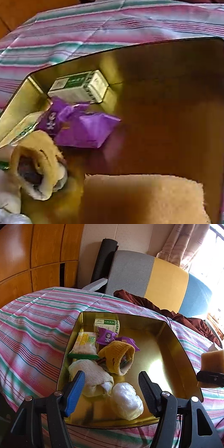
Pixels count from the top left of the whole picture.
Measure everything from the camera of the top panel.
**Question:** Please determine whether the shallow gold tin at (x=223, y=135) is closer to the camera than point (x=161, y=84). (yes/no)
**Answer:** yes

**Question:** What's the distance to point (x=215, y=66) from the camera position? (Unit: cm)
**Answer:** 26.6 cm

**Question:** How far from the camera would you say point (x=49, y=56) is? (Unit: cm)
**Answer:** 48.6 cm

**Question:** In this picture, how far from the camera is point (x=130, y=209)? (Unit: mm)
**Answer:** 78 mm

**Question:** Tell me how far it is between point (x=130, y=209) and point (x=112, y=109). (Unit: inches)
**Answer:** 8.9 in

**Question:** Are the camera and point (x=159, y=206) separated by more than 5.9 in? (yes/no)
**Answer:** no

